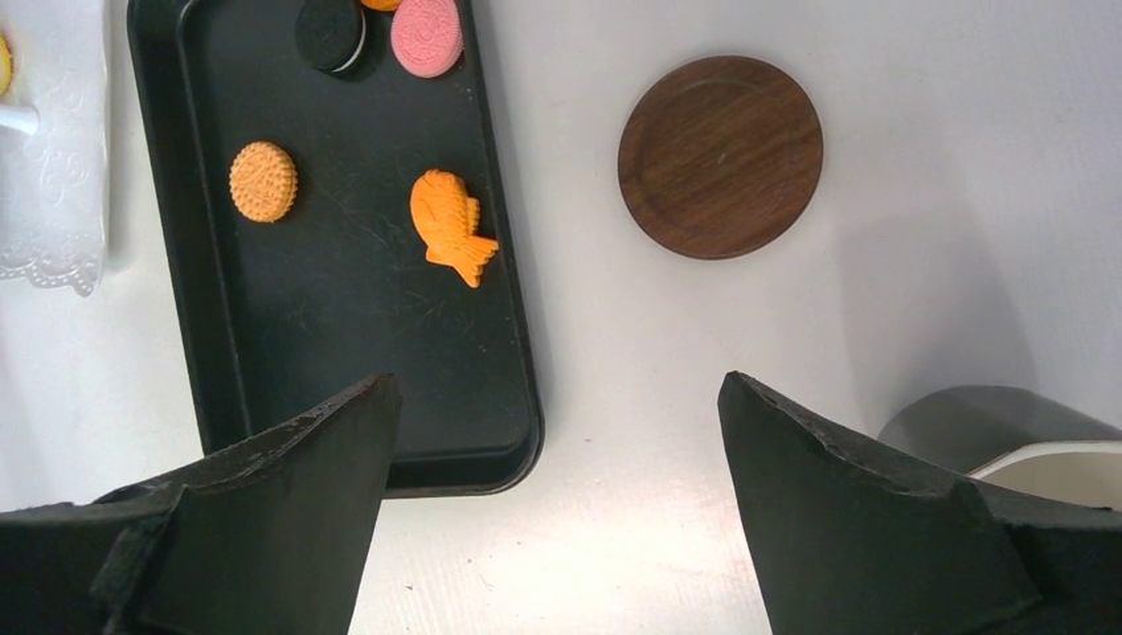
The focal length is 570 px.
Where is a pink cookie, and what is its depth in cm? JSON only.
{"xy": [426, 36], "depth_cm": 29.6}
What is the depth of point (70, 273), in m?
0.41
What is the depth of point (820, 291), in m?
0.25
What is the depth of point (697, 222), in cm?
25.7
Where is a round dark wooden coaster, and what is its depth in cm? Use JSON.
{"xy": [723, 132], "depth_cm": 24.9}
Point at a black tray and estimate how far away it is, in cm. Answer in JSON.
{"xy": [316, 304], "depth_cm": 34.8}
